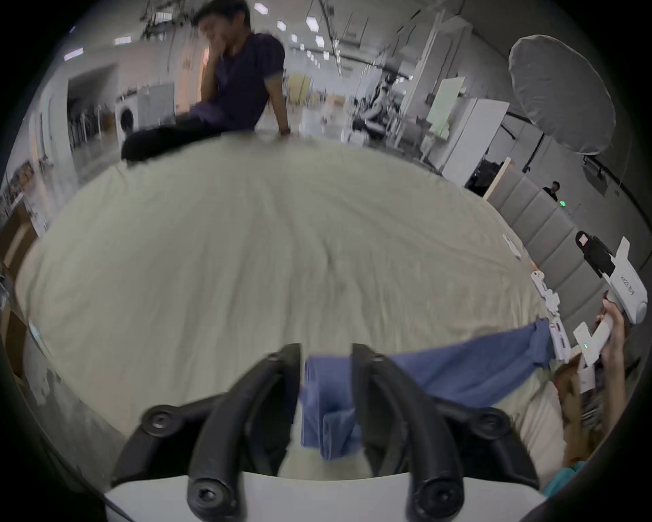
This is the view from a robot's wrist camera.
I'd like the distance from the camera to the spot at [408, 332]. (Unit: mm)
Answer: Looks like 219 millimetres.
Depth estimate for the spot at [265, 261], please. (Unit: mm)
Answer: Somewhere near 212 millimetres.
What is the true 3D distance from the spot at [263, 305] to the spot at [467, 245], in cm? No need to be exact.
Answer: The distance is about 46 centimetres.
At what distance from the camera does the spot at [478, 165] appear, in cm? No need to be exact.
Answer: It's roughly 200 centimetres from the lens.
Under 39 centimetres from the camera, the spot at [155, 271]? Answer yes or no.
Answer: Yes.
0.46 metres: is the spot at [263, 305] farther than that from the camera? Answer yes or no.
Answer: No.
